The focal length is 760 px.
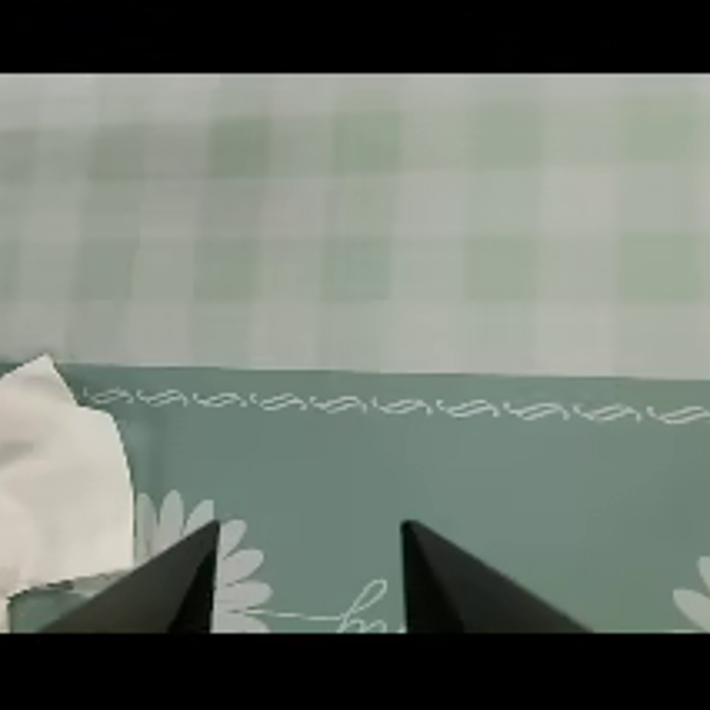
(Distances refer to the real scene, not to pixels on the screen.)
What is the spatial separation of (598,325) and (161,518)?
26.4 cm

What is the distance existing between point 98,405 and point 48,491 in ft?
0.194

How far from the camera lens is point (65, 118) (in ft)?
1.650

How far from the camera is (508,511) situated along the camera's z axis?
1.305ft

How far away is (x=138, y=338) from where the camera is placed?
0.459m

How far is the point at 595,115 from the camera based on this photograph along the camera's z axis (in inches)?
17.45

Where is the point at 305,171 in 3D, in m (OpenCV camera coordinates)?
(-0.030, -0.111, 0.466)

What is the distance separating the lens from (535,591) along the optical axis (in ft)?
1.265

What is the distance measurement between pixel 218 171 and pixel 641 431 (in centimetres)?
28.7

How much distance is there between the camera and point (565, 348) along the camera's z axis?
16.38 inches

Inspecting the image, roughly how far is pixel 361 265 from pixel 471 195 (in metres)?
0.073

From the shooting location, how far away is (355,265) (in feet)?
1.469

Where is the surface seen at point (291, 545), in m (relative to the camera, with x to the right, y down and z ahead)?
(-0.035, 0.104, 0.412)

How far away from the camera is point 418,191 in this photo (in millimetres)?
451

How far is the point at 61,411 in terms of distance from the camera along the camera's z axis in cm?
43.7

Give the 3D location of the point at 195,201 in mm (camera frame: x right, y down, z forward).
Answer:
(-99, -95, 474)

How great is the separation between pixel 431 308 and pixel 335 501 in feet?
0.396

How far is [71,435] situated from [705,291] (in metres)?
0.355
